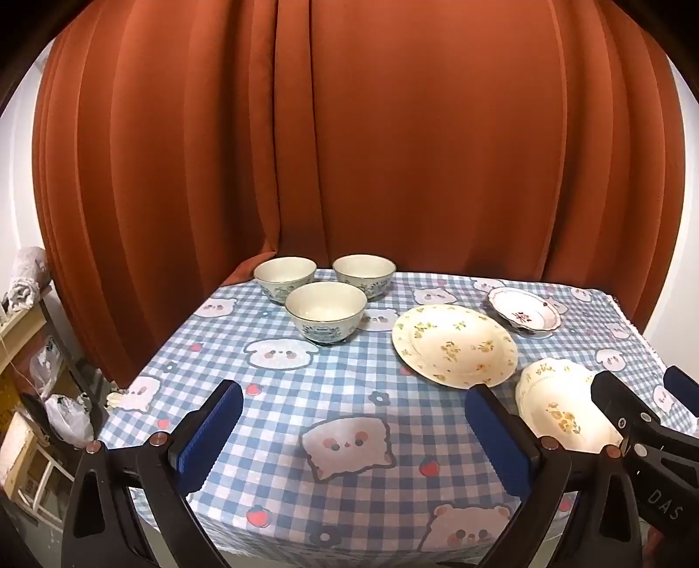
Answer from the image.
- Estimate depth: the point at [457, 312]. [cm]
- 46.1 cm.
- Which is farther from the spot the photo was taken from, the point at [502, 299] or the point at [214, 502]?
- The point at [502, 299].
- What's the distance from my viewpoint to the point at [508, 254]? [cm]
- 61.1 cm.
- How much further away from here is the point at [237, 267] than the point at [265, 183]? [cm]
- 11.0 cm.
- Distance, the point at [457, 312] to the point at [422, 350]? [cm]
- 11.4 cm.
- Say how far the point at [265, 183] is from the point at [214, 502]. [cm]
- 57.3 cm.
